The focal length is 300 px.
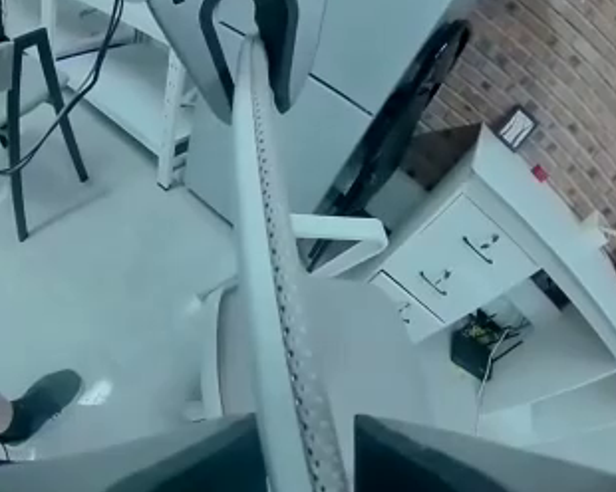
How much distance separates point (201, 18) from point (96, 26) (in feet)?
7.007

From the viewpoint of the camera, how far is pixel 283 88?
0.193 meters

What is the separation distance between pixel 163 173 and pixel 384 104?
84.7 cm

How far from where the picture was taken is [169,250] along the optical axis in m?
0.993

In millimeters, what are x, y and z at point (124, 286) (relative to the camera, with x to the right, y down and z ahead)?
(-581, 120, 858)

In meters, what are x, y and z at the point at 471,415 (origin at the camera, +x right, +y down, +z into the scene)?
(0.716, 0.726, 1.083)

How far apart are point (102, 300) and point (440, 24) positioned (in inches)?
44.45

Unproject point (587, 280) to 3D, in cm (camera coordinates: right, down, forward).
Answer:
(75.4, 7.8, 63.3)

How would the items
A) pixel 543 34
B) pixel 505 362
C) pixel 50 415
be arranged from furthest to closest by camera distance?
1. pixel 505 362
2. pixel 543 34
3. pixel 50 415

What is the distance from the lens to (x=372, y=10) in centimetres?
53.9

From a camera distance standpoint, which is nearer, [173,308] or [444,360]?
[173,308]

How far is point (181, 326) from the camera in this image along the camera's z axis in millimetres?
863

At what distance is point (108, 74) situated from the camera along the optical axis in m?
1.233

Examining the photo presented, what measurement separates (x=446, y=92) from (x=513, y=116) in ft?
0.879

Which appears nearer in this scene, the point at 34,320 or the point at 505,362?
the point at 34,320

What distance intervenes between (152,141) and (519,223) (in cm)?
126.3

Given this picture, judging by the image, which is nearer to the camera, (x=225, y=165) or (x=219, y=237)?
(x=225, y=165)

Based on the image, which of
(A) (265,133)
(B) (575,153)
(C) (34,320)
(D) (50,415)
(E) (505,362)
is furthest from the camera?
(E) (505,362)

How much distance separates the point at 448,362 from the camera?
47.74 inches

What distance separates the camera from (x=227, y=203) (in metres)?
1.084

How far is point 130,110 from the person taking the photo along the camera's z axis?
1142 millimetres

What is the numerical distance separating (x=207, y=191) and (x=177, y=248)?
247mm

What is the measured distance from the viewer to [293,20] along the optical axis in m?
0.166
